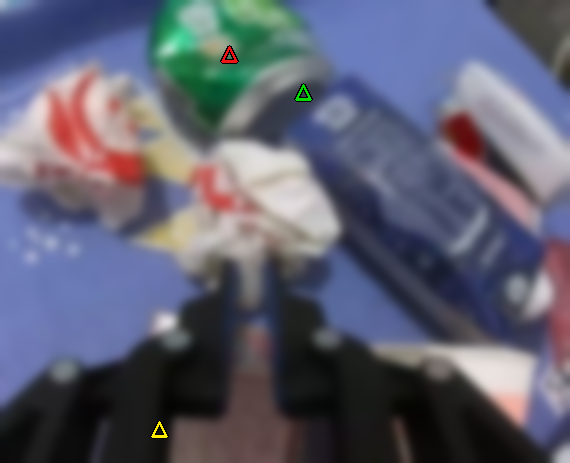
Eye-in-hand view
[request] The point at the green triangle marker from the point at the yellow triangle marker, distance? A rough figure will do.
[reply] ~5 inches
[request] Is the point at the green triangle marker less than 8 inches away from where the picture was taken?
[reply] yes
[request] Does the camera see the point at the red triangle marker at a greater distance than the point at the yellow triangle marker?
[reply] yes
